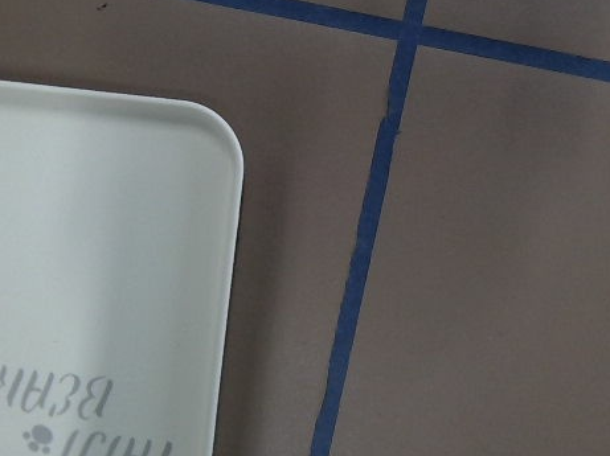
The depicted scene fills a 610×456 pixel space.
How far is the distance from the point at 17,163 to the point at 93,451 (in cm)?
15.9

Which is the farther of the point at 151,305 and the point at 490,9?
the point at 151,305

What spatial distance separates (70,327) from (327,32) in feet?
0.676

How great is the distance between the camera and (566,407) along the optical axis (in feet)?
1.052

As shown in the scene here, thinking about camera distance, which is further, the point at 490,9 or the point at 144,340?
the point at 144,340

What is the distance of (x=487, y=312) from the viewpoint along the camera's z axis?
1.046ft

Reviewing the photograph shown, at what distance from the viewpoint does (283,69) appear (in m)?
0.314

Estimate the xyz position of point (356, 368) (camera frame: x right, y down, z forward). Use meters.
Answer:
(0.027, 0.074, 0.325)

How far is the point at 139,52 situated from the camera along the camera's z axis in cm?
31.8

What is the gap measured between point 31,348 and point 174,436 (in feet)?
0.294

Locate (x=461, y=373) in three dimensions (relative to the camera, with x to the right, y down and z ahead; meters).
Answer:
(0.082, 0.076, 0.322)

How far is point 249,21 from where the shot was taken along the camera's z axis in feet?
1.028

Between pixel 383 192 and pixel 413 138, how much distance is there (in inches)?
1.26

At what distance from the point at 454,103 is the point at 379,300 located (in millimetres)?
110

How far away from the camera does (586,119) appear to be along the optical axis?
0.308 meters

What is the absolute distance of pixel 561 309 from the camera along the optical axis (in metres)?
0.317

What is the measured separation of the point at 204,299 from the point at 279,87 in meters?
0.118

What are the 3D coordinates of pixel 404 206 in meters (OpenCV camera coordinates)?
(0.052, -0.011, 0.317)

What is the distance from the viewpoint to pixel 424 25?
1.012ft

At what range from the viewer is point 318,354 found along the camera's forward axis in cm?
32.6
